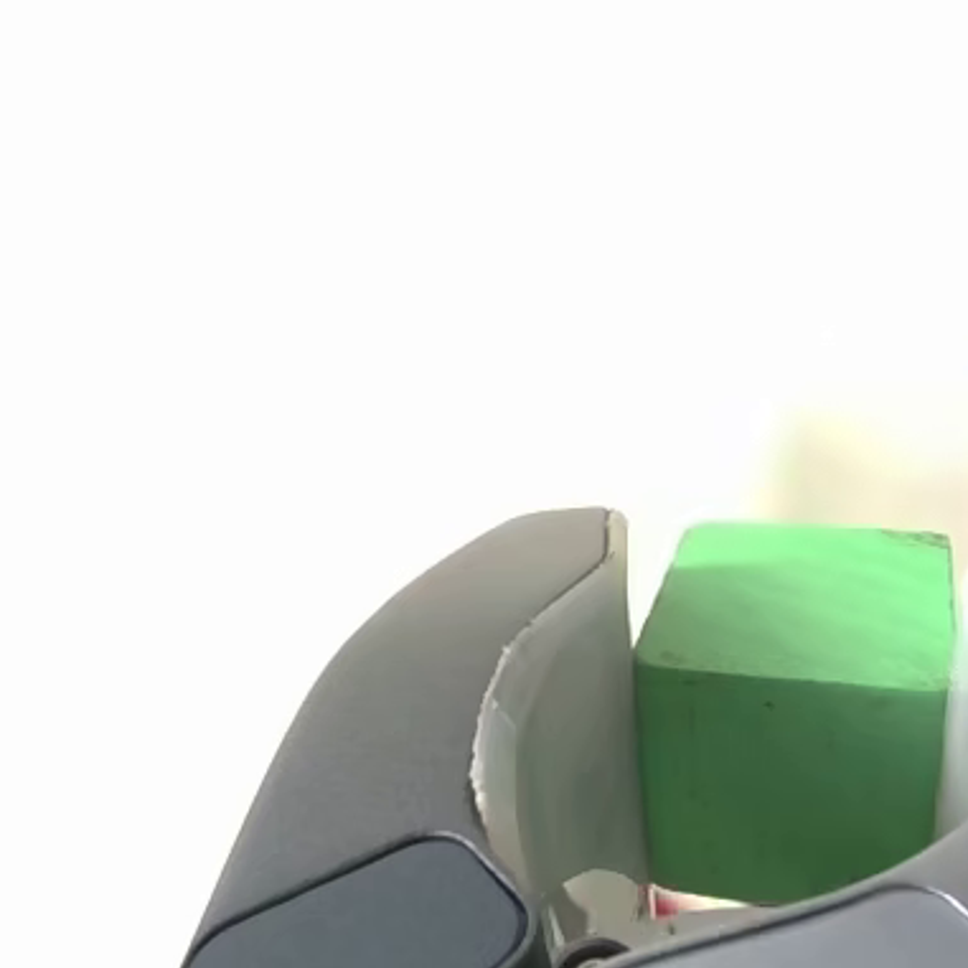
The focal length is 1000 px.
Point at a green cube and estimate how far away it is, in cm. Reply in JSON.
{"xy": [799, 707], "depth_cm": 10.6}
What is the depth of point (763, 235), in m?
0.166
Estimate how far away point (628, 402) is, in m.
0.187
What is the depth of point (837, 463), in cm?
18.3
